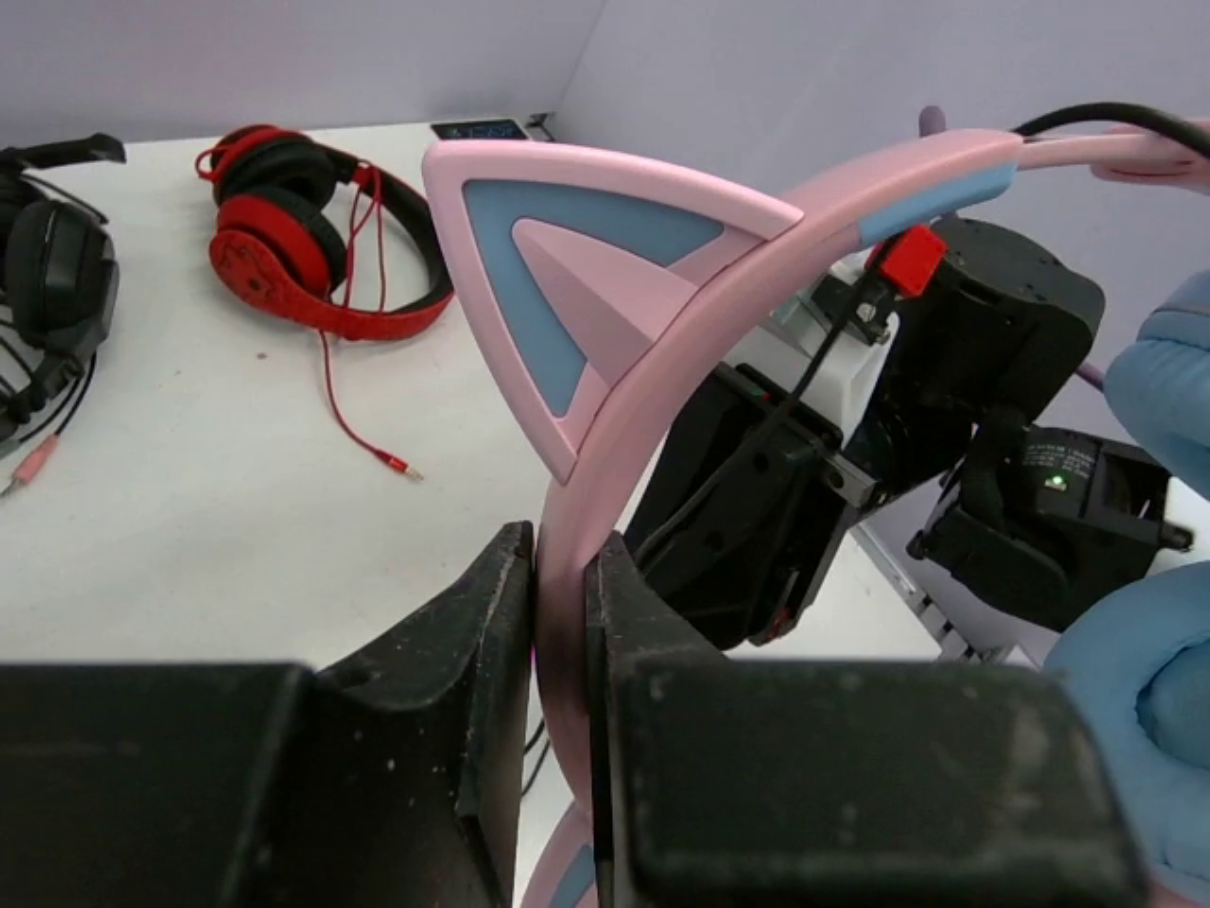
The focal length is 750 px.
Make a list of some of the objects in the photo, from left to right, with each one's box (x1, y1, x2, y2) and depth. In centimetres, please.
black headset: [0, 134, 125, 443], 41.7 cm
red and black headphones: [195, 125, 452, 340], 49.2 cm
black smartphone: [431, 119, 529, 140], 78.5 cm

